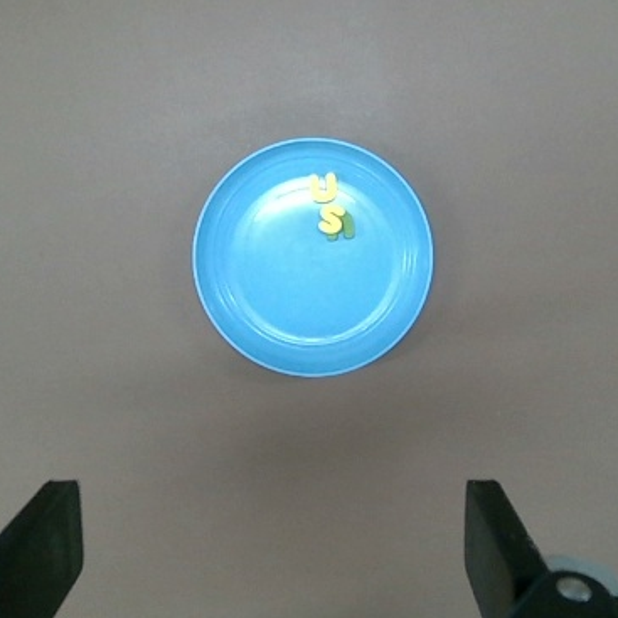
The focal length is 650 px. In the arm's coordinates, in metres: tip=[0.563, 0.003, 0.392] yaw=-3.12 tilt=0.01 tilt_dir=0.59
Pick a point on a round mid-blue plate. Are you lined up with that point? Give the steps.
Round mid-blue plate: pixel (314, 261)
Where the gripper would land: (309, 278)
Error right in the image ≈ 0.004 m
Error up in the image ≈ 0.014 m
Image right, in the arm's axes = (cos(yaw), sin(yaw)) = (cos(-3.12), sin(-3.12)) = (-1.000, -0.022)
Image up, in the arm's axes = (-sin(yaw), cos(yaw)) = (0.022, -1.000)
Move = error right · image right + error up · image up = 0.004 · (-1.000, -0.022) + 0.014 · (0.022, -1.000) = (-0.004, -0.014) m
Target = tip + move = (0.563, 0.003) + (-0.004, -0.014) = (0.559, -0.011) m
Length of the move = √((-0.004)² + (-0.014)²) = 0.015 m
Lined up (within 0.02 m)? 0.015 < 0.02, so yes
